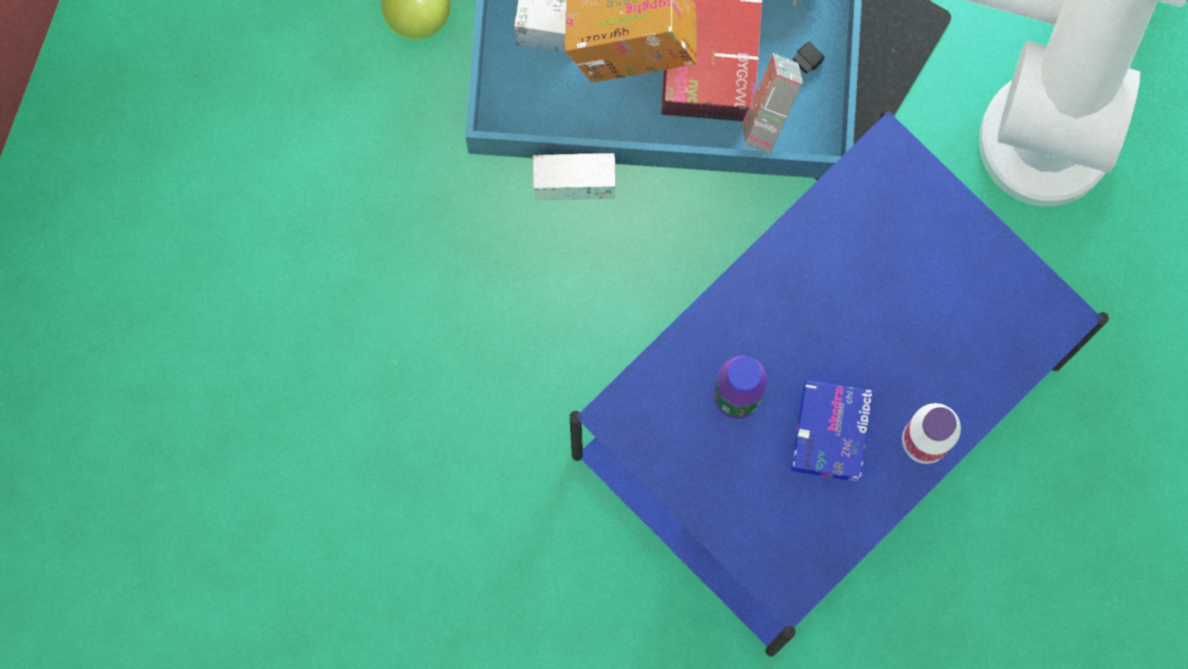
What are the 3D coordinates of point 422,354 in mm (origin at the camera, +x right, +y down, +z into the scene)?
(-179, 21, 3002)

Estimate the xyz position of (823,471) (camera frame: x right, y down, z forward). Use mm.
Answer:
(214, 127, 2668)

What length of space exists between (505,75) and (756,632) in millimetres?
644

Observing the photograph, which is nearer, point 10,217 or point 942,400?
point 942,400

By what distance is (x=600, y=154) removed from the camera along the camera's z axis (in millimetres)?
2976

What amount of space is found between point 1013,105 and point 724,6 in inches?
13.32

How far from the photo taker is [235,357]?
118.17 inches

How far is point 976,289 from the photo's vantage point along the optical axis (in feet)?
8.941

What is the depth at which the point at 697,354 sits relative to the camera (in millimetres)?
2715

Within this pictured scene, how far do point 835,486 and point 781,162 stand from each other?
0.426m

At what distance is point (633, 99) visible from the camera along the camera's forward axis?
3043 mm

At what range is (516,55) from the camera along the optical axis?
3.052 meters

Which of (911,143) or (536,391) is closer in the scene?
(911,143)

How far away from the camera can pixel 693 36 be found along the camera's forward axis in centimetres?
296.1

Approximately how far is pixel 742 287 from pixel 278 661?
0.640 metres

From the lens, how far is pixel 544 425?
298.9 centimetres
